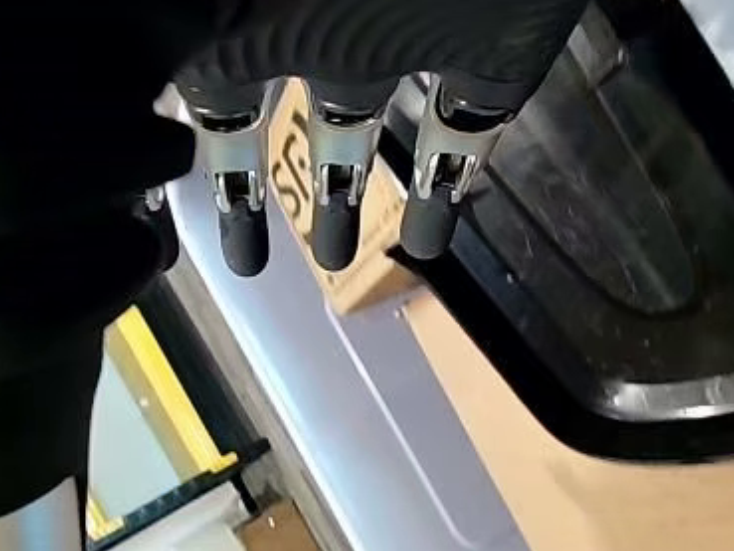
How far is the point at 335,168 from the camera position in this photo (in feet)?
0.507

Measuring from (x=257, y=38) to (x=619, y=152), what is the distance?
0.205 meters

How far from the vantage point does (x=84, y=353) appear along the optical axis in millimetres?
59

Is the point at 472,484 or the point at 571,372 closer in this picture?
the point at 571,372

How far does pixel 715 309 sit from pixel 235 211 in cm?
20.3

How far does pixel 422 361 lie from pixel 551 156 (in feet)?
0.854

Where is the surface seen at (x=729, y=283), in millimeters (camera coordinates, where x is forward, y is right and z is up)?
(256, 137, -5)

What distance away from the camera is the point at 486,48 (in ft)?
0.286

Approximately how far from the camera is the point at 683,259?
26.2cm

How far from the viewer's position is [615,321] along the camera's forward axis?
30.1 cm

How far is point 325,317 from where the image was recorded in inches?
19.18

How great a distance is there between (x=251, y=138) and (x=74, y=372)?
9.4cm

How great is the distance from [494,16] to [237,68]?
32 millimetres

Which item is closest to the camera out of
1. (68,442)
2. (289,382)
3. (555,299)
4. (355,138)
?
(68,442)

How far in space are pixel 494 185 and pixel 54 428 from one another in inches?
10.34

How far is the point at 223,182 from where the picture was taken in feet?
0.504

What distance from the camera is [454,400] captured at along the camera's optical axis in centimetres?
46.7

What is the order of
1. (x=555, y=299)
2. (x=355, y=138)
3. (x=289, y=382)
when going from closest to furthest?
(x=355, y=138) → (x=555, y=299) → (x=289, y=382)

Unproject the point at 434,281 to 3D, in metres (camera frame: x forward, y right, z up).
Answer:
(0.323, 0.034, -0.004)

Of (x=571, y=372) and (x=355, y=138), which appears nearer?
(x=355, y=138)

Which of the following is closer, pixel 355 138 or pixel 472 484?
pixel 355 138

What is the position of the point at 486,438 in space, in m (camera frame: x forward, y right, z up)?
(0.453, 0.086, -0.119)

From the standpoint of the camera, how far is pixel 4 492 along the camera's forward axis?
56 millimetres
